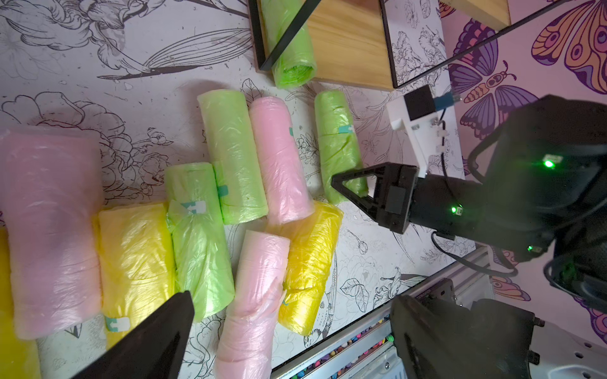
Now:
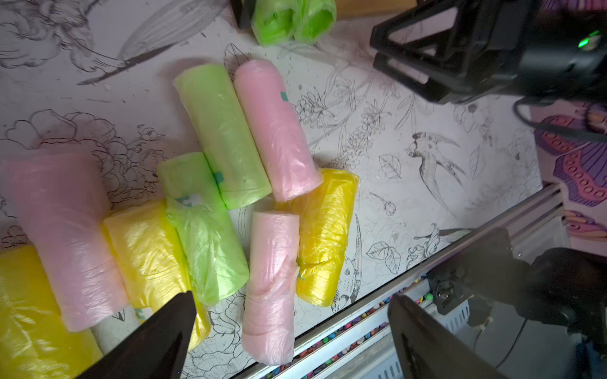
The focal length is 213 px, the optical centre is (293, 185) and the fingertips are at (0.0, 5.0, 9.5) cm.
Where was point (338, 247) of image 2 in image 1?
[322, 275]
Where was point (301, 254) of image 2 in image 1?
[287, 279]
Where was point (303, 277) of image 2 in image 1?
[287, 302]
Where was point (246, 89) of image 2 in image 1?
[259, 119]
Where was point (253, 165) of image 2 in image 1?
[256, 185]
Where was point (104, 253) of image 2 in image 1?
[89, 249]
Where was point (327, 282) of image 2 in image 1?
[309, 309]
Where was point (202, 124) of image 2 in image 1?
[218, 139]
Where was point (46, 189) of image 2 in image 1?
[46, 169]
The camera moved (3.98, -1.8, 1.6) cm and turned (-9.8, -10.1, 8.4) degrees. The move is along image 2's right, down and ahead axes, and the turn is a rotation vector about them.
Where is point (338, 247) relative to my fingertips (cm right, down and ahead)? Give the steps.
In image 1: (322, 275)
Lens distortion: small
Corrected for the turn = (322, 275) rotated by (9.8, 10.1, -8.4) degrees = (369, 230)
Shift in x = 369 - 338 = 31 px
Pixels from centre = 369 - 293 = 76 px
Depth = (focal length × move right - pixels from centre × move ahead) / shift = (213 × 3.98 - 76 × 1.6) / 31 = (847.74 - 121.6) / 31 = 726.14 / 31 = 23.4 cm
Right of the camera ≈ 4.9 cm
Down from the camera ≈ 6.4 cm
From the fingertips = (right, down, depth) - fingertips = (4.9, 6.4, 23.4) - (0.0, 5.0, 9.5) = (4.9, 1.4, 13.9) cm
Is that point where the fingertips would close? no
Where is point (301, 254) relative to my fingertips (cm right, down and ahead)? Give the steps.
In image 1: (287, 279)
Lens distortion: small
Corrected for the turn = (287, 279) rotated by (9.8, 10.1, -8.4) degrees = (335, 236)
Shift in x = 335 - 301 = 34 px
Pixels from centre = 335 - 293 = 42 px
Depth = (focal length × move right - pixels from centre × move ahead) / shift = (213 × 3.98 - 42 × 1.6) / 34 = (847.74 - 67.2) / 34 = 780.54 / 34 = 23.0 cm
Right of the camera ≈ 0.8 cm
Down from the camera ≈ 7.0 cm
From the fingertips = (right, down, depth) - fingertips = (0.8, 7.0, 23.0) - (0.0, 5.0, 9.5) = (0.8, 2.0, 13.5) cm
Is that point where the fingertips would close? no
